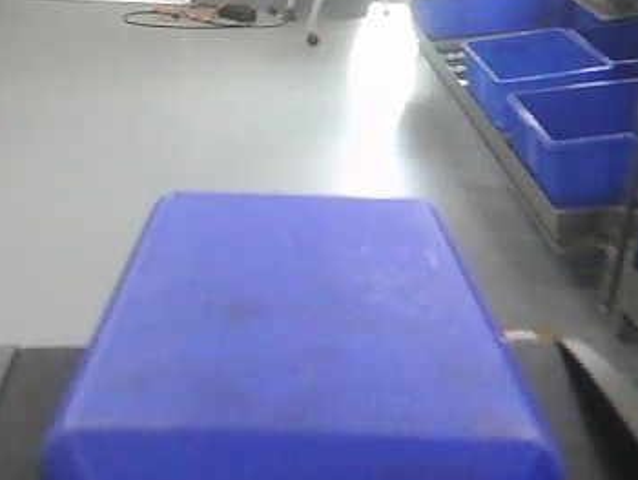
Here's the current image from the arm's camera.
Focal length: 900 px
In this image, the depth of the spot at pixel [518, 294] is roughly 2.13 m.
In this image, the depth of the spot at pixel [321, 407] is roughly 0.07 m.
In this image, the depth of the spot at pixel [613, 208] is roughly 1.98 m.
